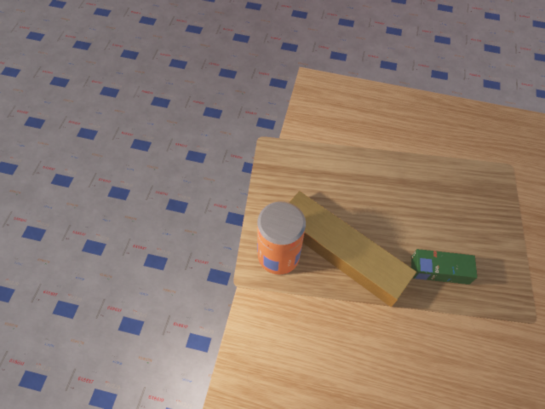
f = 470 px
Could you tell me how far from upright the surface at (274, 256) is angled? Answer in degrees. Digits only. 0
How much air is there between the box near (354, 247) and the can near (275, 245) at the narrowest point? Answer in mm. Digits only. 9
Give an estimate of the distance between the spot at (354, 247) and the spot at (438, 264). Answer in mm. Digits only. 128
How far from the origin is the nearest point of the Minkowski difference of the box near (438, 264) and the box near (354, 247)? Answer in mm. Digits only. 5
